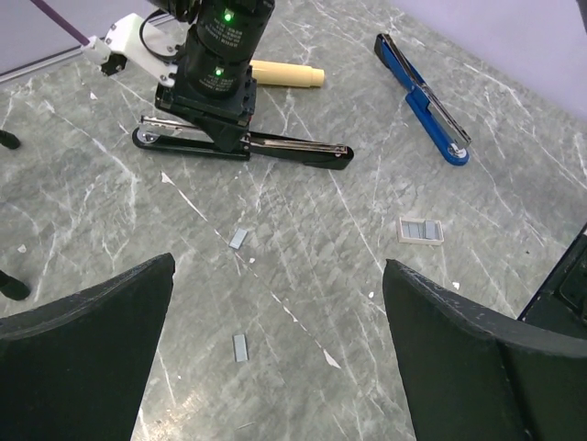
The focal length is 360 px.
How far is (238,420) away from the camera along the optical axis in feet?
1.097

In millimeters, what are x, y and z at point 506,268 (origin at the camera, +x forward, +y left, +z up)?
(443, -267, -57)

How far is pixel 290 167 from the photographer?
49.3cm

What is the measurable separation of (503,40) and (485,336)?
77.4 centimetres

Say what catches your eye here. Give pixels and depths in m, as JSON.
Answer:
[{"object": "tan handle", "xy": [284, 73], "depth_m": 0.555}]

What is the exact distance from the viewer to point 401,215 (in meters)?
0.470

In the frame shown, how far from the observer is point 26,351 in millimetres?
67

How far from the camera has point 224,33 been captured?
0.301 metres

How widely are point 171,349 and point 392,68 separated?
55.5cm

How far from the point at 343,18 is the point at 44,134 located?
560 mm

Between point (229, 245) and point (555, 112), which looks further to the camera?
point (555, 112)

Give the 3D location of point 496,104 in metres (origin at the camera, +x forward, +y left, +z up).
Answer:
(0.607, -0.349, 0.202)

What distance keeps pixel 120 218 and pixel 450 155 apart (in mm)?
458

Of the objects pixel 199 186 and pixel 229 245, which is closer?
pixel 229 245

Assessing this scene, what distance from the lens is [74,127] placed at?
49.6 centimetres

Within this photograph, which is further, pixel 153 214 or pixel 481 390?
pixel 153 214

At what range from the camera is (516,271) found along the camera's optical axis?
0.442m

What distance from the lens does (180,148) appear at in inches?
18.38
